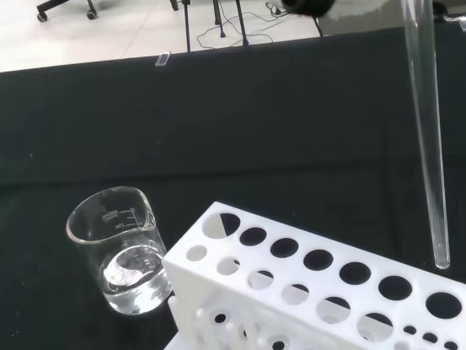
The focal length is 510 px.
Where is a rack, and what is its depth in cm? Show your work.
Pixel: (338, 278)
Opposite edges: (168, 275), (440, 275)
Apparent span = 440 - 168 = 272 px
Real span ≈ 20.3 cm
Depth = focal length × real span / apparent span = 510 × 20.3 / 272 = 38.1 cm
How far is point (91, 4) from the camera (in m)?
3.325
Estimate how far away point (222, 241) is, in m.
0.401
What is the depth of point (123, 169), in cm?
65.0
